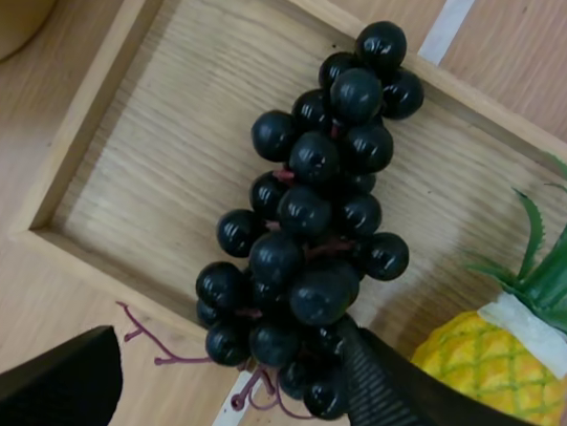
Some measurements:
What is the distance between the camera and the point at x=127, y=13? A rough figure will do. About 18 centimeters.
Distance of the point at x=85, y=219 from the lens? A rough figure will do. About 20 centimeters.
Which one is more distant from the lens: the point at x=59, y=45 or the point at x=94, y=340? The point at x=59, y=45.
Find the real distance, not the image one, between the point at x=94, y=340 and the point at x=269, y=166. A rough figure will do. About 12 centimeters.
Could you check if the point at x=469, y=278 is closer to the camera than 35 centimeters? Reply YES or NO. YES.
